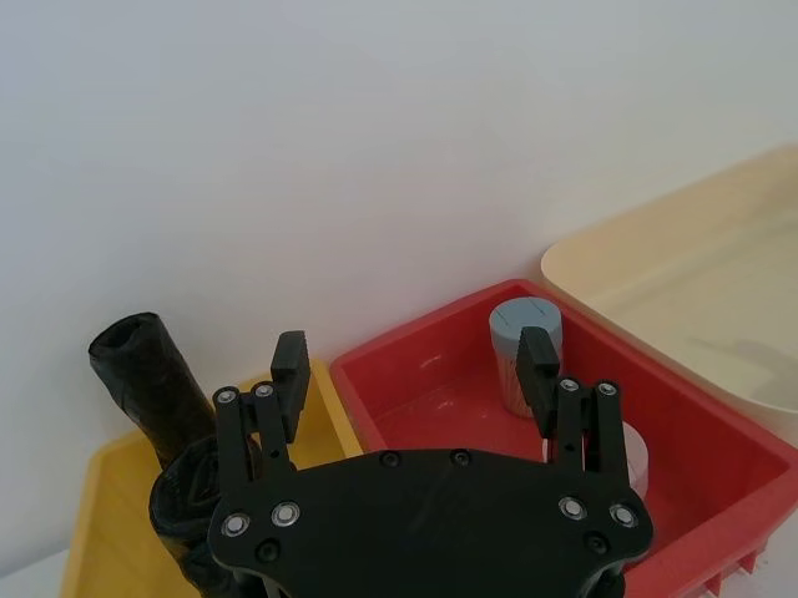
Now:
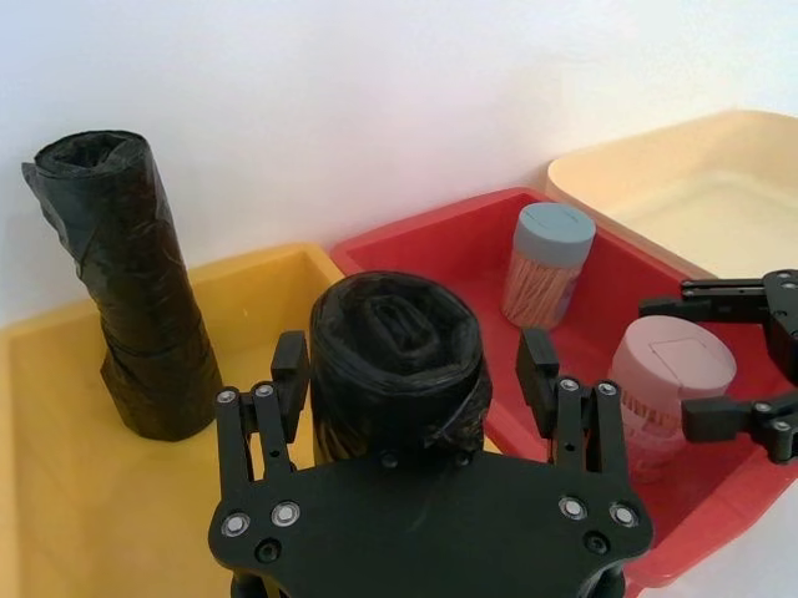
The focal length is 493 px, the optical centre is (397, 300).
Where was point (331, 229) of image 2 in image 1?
[334, 345]
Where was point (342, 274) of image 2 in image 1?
[333, 387]
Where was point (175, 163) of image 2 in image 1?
[195, 321]
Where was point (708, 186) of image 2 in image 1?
[767, 230]
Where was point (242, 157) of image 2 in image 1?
[244, 307]
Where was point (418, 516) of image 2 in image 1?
on the gripper
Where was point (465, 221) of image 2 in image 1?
[459, 320]
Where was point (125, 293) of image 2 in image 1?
[155, 425]
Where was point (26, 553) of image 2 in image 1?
out of view
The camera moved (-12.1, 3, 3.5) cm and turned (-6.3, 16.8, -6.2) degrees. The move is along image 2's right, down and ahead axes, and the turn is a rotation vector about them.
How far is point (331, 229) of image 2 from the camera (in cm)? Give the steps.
Match in image 1: (334, 345)
Lens distortion: small
Corrected for the turn = (334, 345) rotated by (6.3, -16.8, 6.2) degrees = (175, 276)
Shift in x = 175 - 331 = -156 px
Pixels from centre = 175 - 397 = -222 px
Depth = (focal length * move right - pixels from centre * move ahead) / shift = (493 * (-12.1) - (-222) * 3.5) / (-156) = (-5965.3 - (-777)) / (-156) = -5188.3 / (-156) = 33.3 cm
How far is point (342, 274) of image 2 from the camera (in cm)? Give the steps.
Match in image 1: (333, 387)
Lens distortion: small
Corrected for the turn = (333, 387) rotated by (6.3, -16.8, 6.2) degrees = (170, 321)
Shift in x = 170 - 342 = -172 px
Pixels from centre = 170 - 397 = -227 px
Depth = (focal length * move right - pixels from centre * move ahead) / shift = (493 * (-12.1) - (-227) * 3.5) / (-172) = (-5965.3 - (-794.5)) / (-172) = -5170.8 / (-172) = 30.1 cm
